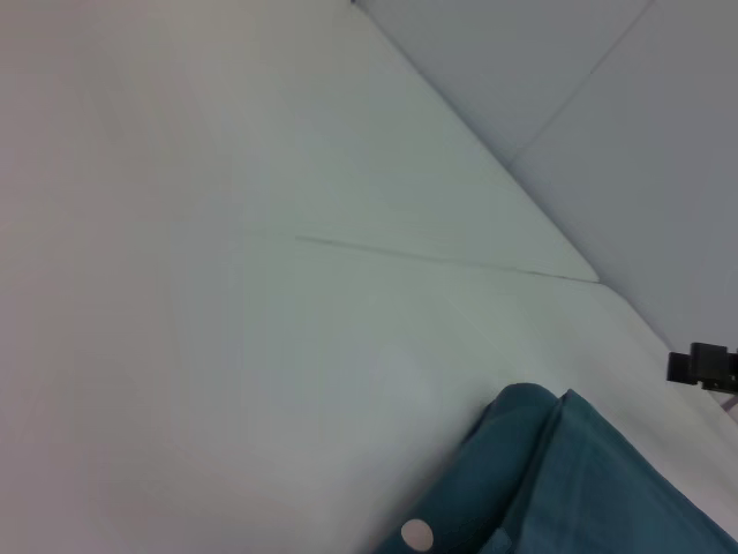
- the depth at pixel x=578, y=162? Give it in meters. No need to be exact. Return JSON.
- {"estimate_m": 0.86}
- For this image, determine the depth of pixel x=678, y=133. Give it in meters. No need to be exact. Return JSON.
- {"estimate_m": 0.78}
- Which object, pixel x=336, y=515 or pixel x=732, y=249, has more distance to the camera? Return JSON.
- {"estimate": "pixel x=732, y=249"}
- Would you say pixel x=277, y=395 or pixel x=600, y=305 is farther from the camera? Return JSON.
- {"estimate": "pixel x=600, y=305"}
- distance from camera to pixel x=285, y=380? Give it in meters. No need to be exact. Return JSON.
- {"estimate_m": 0.33}
